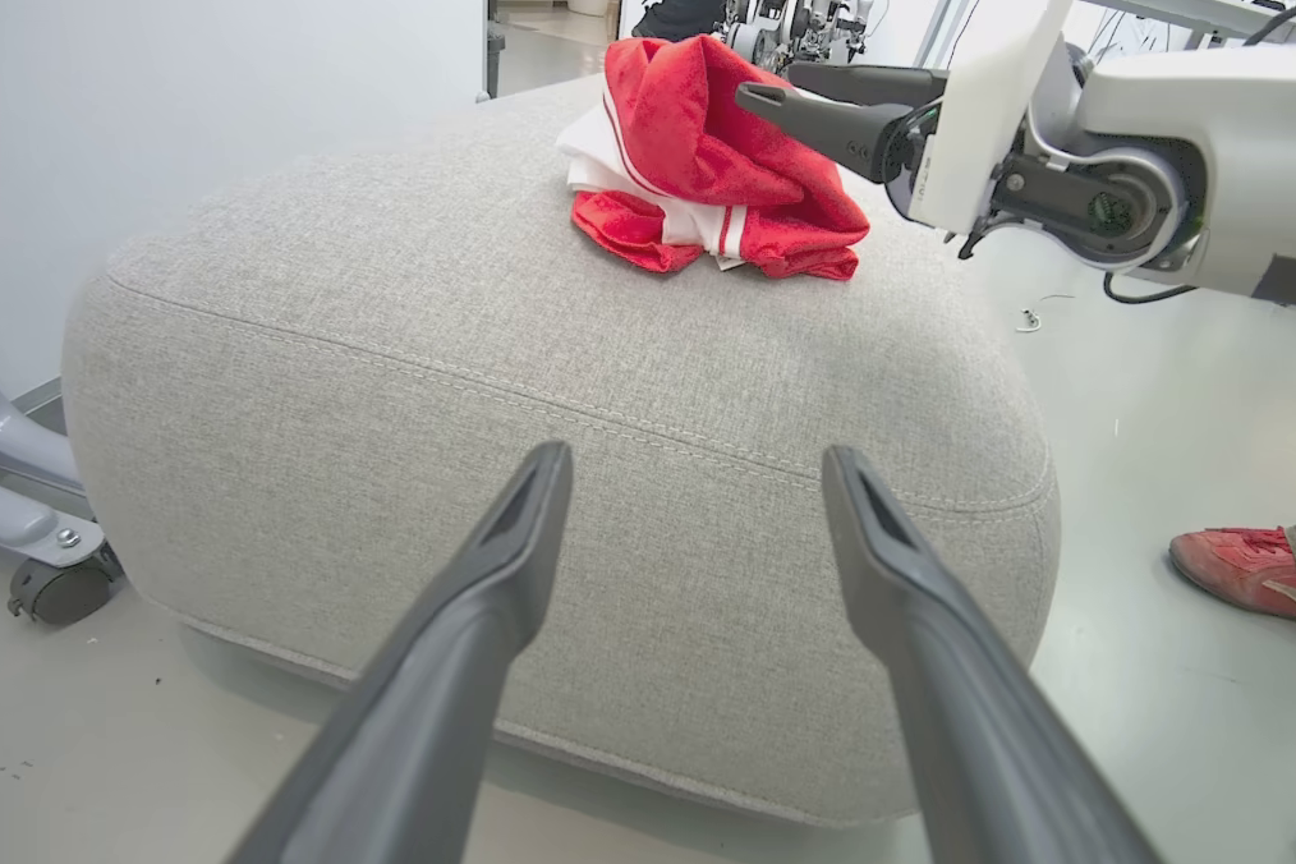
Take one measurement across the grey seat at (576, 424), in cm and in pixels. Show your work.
Actual span ~ 49.5 cm
Endpoints: (105, 266), (1054, 584)
Apparent span = sqrt((1054 - 105)**2 + (584 - 266)**2) = 1001 px
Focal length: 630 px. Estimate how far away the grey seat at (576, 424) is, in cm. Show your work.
Depth = focal length * actual span / apparent span = 630 * 49.5 / 1001 = 31.2 cm
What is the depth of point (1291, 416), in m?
1.24
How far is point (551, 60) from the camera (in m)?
3.20
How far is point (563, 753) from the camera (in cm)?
39.5
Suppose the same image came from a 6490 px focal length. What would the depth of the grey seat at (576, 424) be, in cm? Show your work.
Depth = focal length * actual span / apparent span = 6490 * 49.5 / 1001 = 320.9 cm
